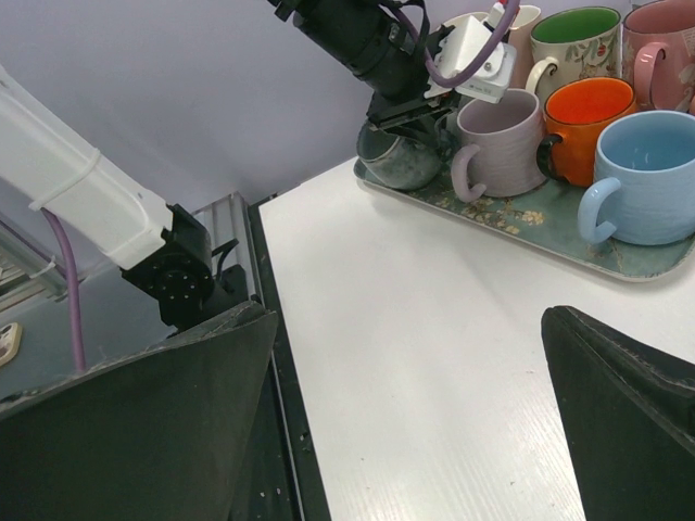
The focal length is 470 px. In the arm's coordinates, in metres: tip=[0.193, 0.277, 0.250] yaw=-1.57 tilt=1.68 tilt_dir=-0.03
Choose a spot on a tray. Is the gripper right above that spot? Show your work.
Tray: at (534, 217)
Where the gripper would land: below the picture
Error right in the picture ≈ 0.064 m
Error up in the picture ≈ 0.301 m
Picture right, in the arm's axes = (cos(yaw), sin(yaw)) = (cos(-1.57), sin(-1.57)) = (0.001, -1.000)
Picture up, in the arm's axes = (-sin(yaw), cos(yaw)) = (1.000, 0.001)
Move = error right × picture right + error up × picture up = 0.064 × (0.001, -1.000) + 0.301 × (1.000, 0.001) = (0.301, -0.064) m
Goal = tip + move = (0.193, 0.277) + (0.301, -0.064) = (0.494, 0.213) m
Length of the move = √(0.301² + (-0.064)²) = 0.308 m
Lined up (within 0.02 m)? 0.308 ≥ 0.02, so no
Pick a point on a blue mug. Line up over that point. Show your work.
Blue mug: at (646, 195)
Where the gripper would land: below the picture
Error right in the picture ≈ 0.153 m
Error up in the picture ≈ 0.227 m
Picture right, in the arm's axes = (cos(yaw), sin(yaw)) = (cos(-1.57), sin(-1.57)) = (0.001, -1.000)
Picture up, in the arm's axes = (-sin(yaw), cos(yaw)) = (1.000, 0.001)
Move = error right × picture right + error up × picture up = 0.153 × (0.001, -1.000) + 0.227 × (1.000, 0.001) = (0.227, -0.153) m
Goal = tip + move = (0.193, 0.277) + (0.227, -0.153) = (0.420, 0.124) m
Length of the move = √(0.227² + (-0.153)²) = 0.274 m
Lined up already (within 0.02 m)? 0.274 ≥ 0.02, so no
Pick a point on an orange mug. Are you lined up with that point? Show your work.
Orange mug: at (595, 100)
Where the gripper would land: below the picture
Error right in the picture ≈ 0.152 m
Error up in the picture ≈ 0.378 m
Picture right, in the arm's axes = (cos(yaw), sin(yaw)) = (cos(-1.57), sin(-1.57)) = (0.001, -1.000)
Picture up, in the arm's axes = (-sin(yaw), cos(yaw)) = (1.000, 0.001)
Move = error right × picture right + error up × picture up = 0.152 × (0.001, -1.000) + 0.378 × (1.000, 0.001) = (0.378, -0.152) m
Goal = tip + move = (0.193, 0.277) + (0.378, -0.152) = (0.571, 0.125) m
Length of the move = √(0.378² + (-0.152)²) = 0.407 m
Lined up (within 0.02 m)? 0.407 ≥ 0.02, so no
